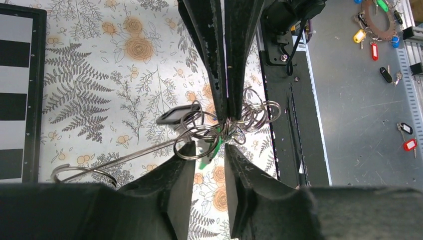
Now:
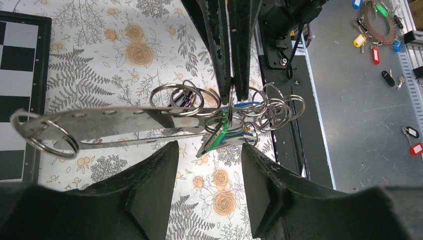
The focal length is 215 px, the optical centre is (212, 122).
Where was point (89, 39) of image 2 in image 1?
[86, 33]
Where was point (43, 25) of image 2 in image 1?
[37, 18]
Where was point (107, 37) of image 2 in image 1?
[105, 31]
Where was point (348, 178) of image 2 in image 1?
[344, 174]
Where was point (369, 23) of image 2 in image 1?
[369, 18]
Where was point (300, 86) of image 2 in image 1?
[300, 83]
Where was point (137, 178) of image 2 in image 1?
on the gripper
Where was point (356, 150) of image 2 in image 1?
[353, 146]
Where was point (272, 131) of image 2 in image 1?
[270, 128]
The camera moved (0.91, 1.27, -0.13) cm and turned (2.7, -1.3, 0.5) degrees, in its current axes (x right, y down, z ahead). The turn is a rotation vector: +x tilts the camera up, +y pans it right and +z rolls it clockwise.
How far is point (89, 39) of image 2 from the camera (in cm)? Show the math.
In image 1: (86, 33)
Lens distortion: small
Corrected for the turn = (86, 33) rotated by (-2.7, 1.3, -0.5) degrees = (94, 47)
Shift in y = 47 - 39 = 8 px, too small to triangulate
Depth by eye ≈ 34.5 cm
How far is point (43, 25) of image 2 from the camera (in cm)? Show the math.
In image 1: (37, 18)
Lens distortion: small
Corrected for the turn = (37, 18) rotated by (-2.7, 1.3, -0.5) degrees = (48, 33)
Shift in y = 33 - 25 = 8 px, too small to triangulate
Depth by eye ≈ 30.8 cm
